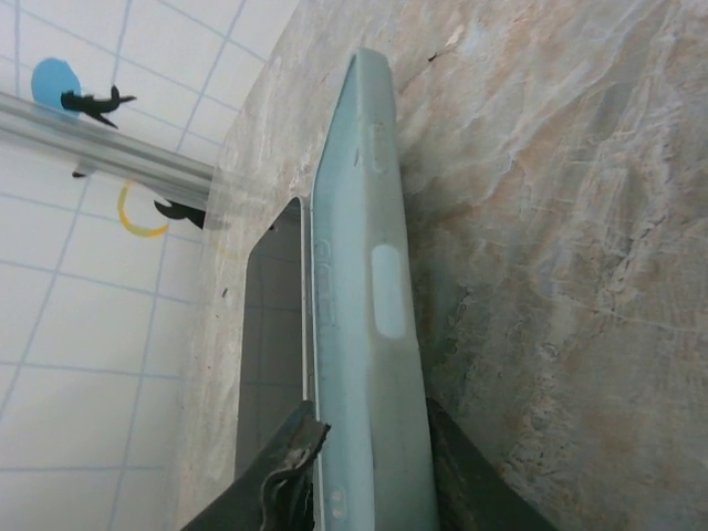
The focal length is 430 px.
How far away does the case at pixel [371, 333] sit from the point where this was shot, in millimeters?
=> 85 mm from the camera.
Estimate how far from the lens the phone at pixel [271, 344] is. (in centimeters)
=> It's roughly 19.5 cm from the lens.
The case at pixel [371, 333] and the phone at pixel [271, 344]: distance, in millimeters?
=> Around 119 mm.
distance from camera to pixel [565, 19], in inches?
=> About 4.2 in from the camera.
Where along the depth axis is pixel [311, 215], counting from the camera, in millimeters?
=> 187 mm from the camera.
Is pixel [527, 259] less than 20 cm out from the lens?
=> Yes
